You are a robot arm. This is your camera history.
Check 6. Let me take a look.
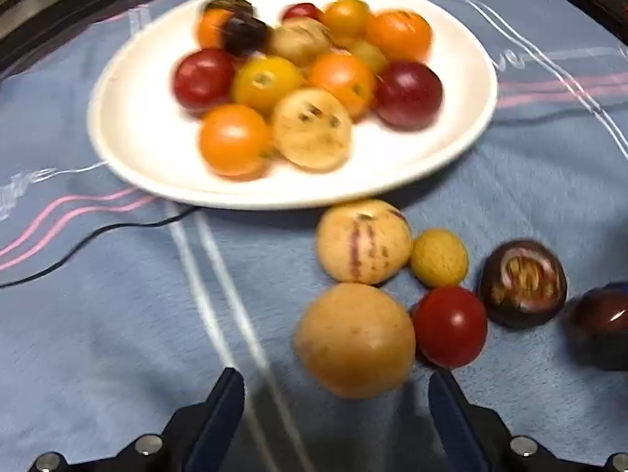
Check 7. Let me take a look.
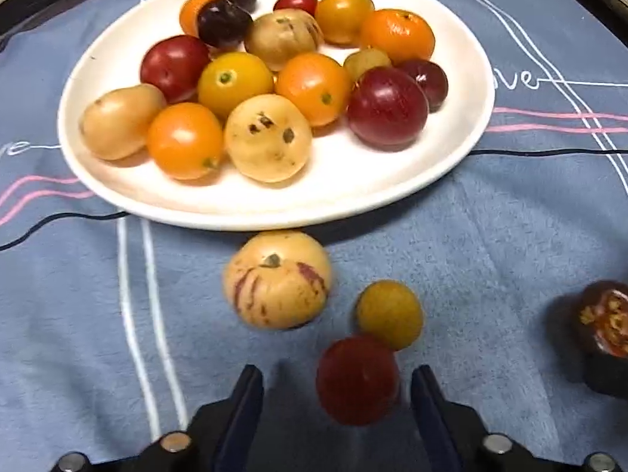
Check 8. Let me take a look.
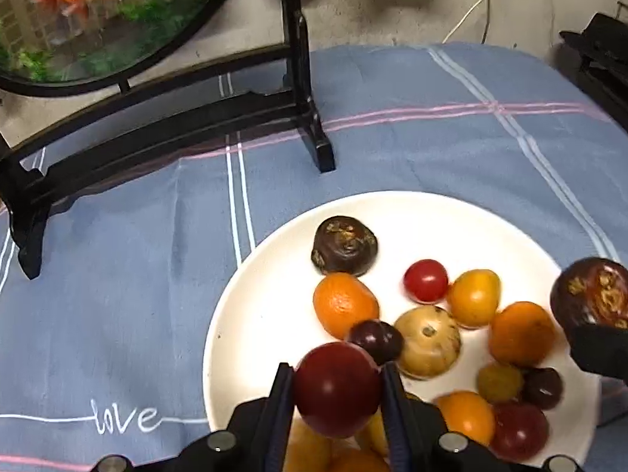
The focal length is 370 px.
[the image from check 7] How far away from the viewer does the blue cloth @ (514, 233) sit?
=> 167 mm.
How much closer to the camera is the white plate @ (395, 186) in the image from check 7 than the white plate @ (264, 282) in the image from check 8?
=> 114 mm.
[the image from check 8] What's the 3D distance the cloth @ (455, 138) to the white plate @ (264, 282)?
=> 254 mm.
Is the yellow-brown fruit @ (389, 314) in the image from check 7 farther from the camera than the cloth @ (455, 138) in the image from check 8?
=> No.
